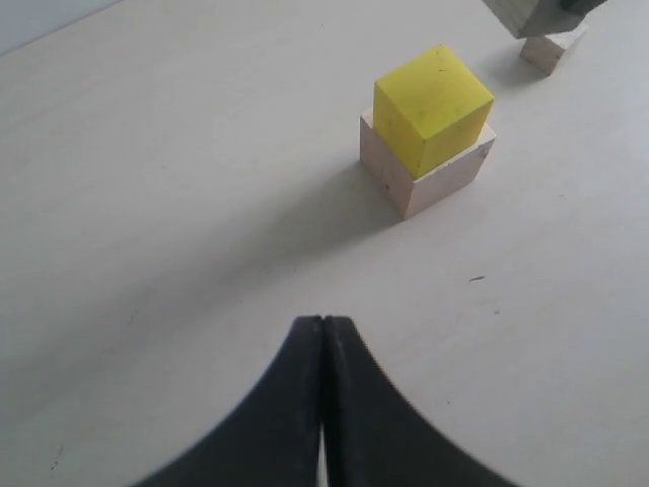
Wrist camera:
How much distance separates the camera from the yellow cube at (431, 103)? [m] about 0.348 m
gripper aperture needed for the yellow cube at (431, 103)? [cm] about 8.0 cm
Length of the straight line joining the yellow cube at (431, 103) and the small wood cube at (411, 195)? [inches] about 3.5 in
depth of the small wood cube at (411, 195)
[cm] about 41.4 cm
